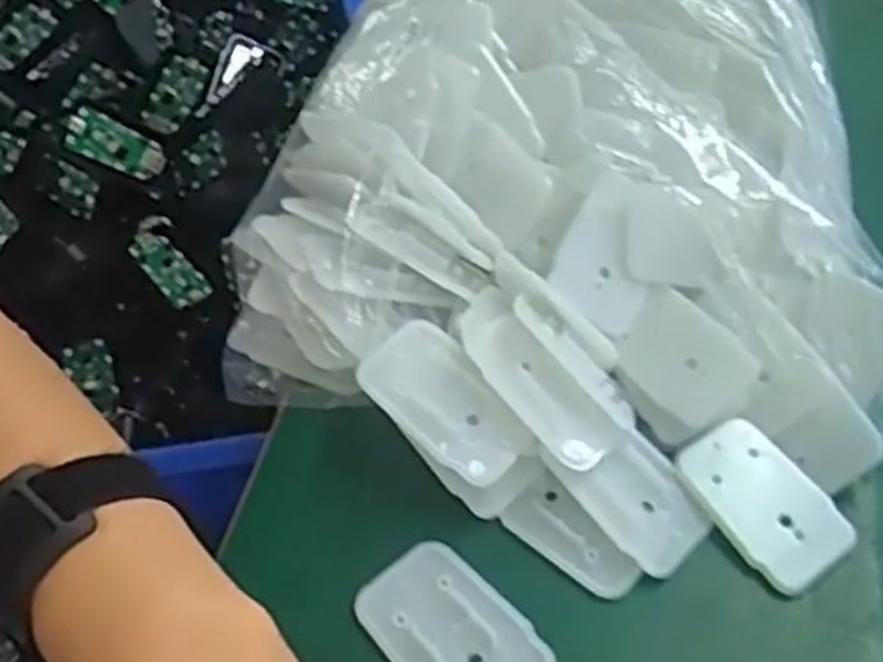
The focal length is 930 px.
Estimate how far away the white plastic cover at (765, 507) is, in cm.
36.4
